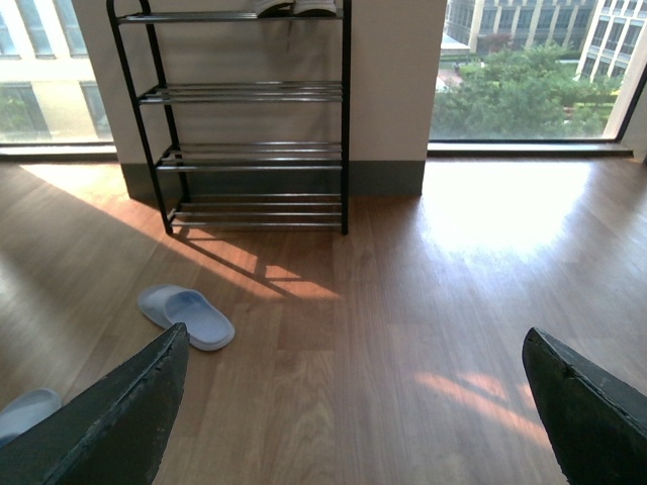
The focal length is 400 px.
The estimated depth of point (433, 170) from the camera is 148.7 centimeters.
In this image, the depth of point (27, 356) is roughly 75.7 centimeters.
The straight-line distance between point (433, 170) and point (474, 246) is 50.6 centimeters.
